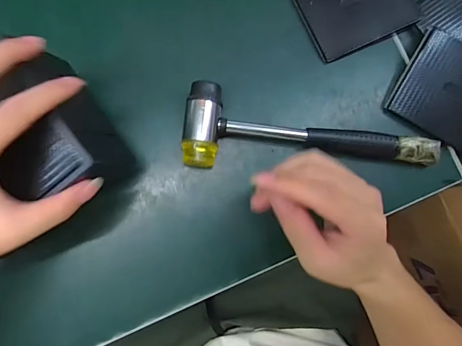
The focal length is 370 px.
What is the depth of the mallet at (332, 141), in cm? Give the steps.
Edge pixels: (181, 143), (440, 143)
Actual span ≈ 25.4 cm
Span in pixels = 440 − 181 = 259 px
Depth = focal length × actual span / span in pixels = 370 × 25.4 / 259 = 36.3 cm
